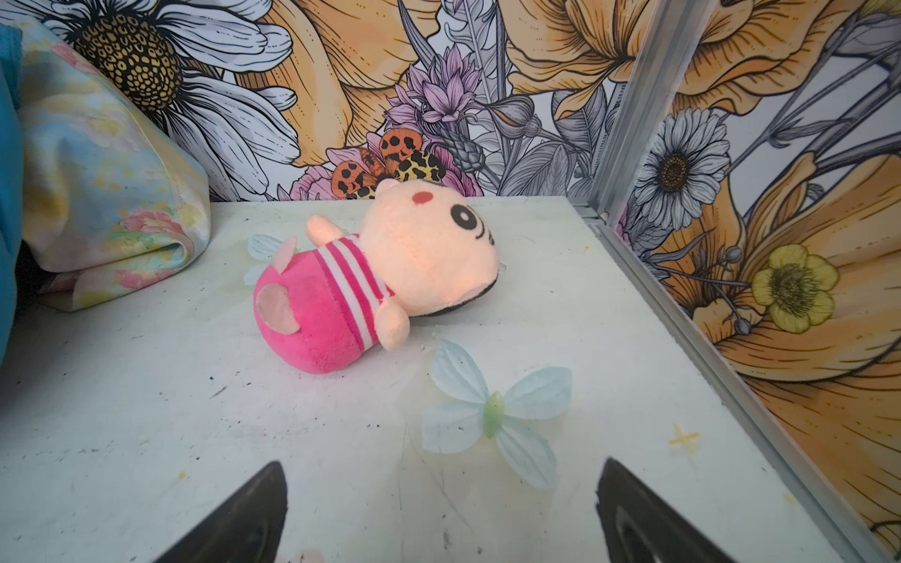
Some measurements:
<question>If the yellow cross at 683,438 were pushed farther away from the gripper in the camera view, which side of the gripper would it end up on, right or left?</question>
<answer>right</answer>
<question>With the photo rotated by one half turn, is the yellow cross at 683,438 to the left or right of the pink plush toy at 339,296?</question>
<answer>left</answer>
